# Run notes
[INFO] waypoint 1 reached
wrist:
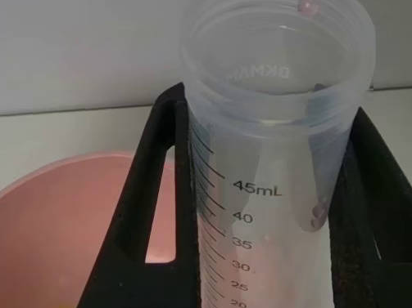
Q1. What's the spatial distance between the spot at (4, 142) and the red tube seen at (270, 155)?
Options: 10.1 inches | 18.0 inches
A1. 10.1 inches

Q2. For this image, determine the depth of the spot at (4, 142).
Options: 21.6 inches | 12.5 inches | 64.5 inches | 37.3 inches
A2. 12.5 inches

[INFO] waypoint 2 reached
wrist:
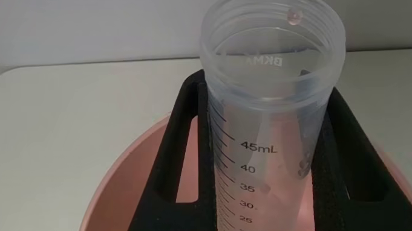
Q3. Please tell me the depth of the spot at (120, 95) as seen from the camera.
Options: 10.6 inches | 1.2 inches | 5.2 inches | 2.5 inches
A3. 10.6 inches

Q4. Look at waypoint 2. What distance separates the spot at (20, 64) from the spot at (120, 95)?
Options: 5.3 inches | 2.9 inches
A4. 2.9 inches

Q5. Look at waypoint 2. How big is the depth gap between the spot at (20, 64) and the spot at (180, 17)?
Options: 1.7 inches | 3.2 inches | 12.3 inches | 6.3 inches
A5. 1.7 inches

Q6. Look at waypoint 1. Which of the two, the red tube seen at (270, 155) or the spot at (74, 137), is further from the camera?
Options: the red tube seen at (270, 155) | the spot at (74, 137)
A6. the spot at (74, 137)

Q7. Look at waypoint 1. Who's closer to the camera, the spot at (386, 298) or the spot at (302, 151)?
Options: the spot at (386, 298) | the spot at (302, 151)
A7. the spot at (386, 298)

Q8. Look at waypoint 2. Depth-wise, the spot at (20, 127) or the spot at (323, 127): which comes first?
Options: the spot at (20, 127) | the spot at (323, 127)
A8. the spot at (323, 127)

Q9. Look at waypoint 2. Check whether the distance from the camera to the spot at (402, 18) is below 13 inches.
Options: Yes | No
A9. Yes

